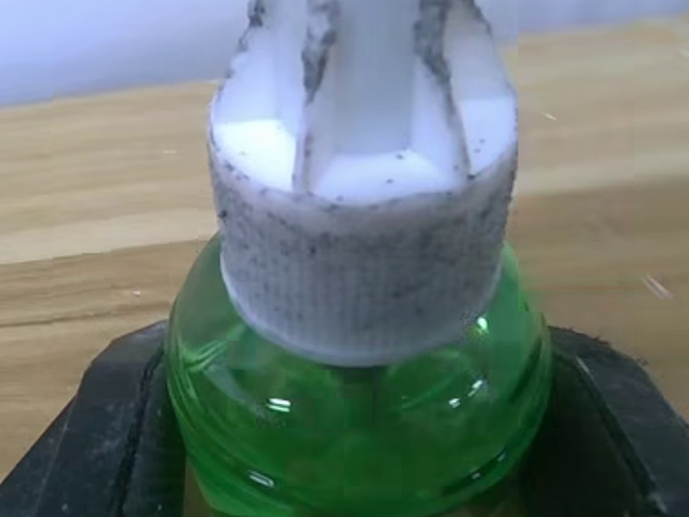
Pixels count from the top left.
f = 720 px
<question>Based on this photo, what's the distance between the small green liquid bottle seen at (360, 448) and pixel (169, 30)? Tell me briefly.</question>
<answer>Somewhere around 6.8 inches.</answer>
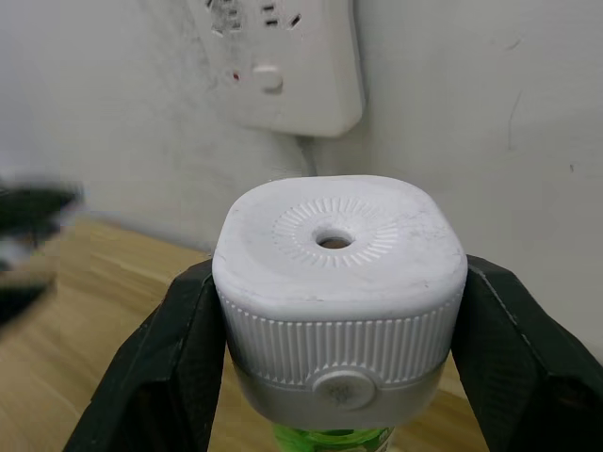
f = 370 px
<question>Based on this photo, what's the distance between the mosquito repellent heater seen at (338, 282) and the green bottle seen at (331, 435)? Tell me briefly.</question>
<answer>Somewhere around 1.8 inches.</answer>
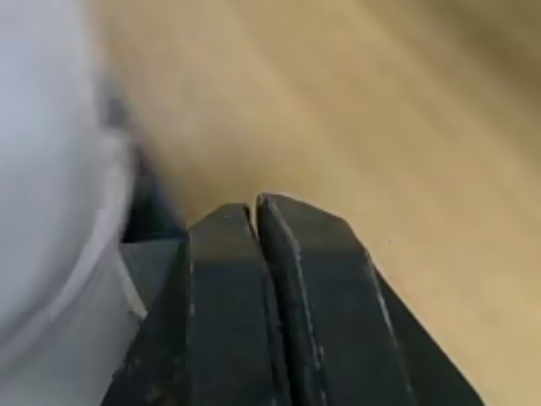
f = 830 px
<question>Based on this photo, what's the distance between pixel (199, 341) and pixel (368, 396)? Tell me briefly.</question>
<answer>Somewhere around 0.5 inches.</answer>
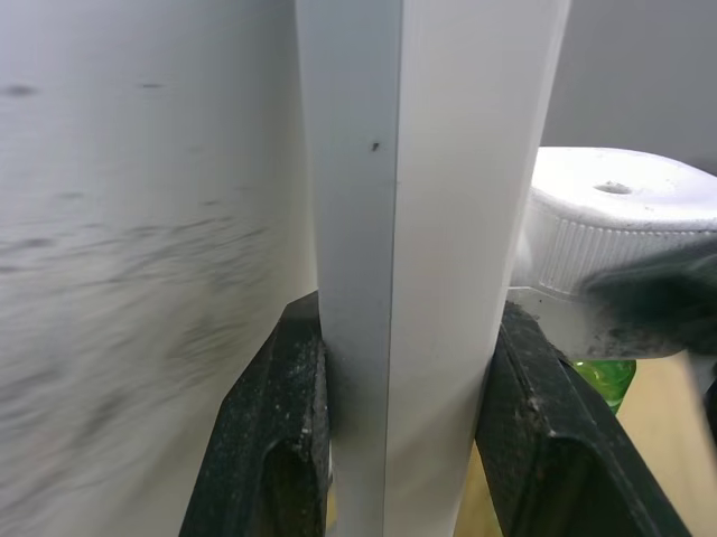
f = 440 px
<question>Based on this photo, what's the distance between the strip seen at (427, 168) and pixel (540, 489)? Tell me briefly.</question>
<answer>Somewhere around 1.8 inches.</answer>
